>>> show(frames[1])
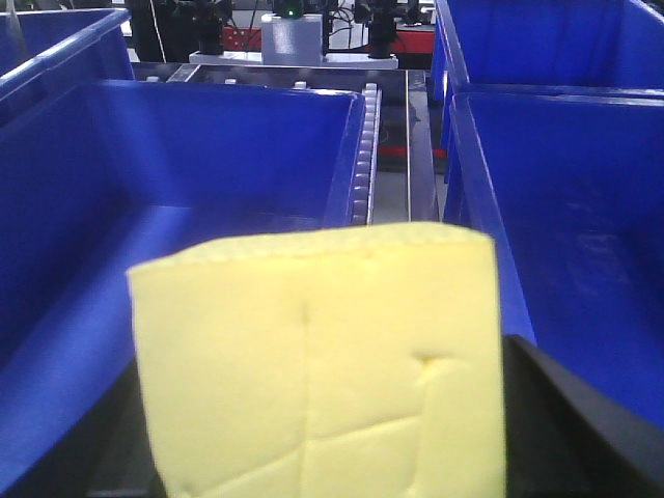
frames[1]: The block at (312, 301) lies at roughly 8.0 centimeters from the camera.
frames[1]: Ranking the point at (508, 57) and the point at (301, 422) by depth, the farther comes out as the point at (508, 57).
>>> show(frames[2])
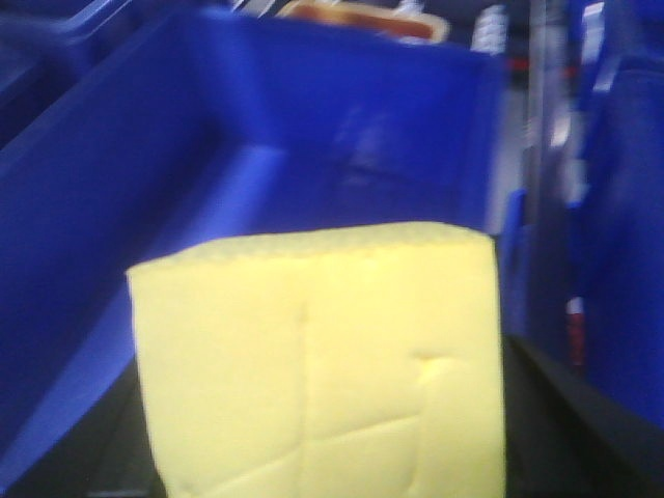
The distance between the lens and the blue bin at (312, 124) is 60.8 centimeters.
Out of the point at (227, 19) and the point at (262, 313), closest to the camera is the point at (262, 313).
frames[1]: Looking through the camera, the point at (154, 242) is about 63.6 centimeters away.
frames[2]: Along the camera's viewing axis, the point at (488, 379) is 8.6 centimeters out.
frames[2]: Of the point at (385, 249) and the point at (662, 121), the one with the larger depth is the point at (662, 121).
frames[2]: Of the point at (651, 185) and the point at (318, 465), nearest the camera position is the point at (318, 465).
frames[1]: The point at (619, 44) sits 85.7 centimeters from the camera.
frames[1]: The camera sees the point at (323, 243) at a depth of 8.3 centimeters.
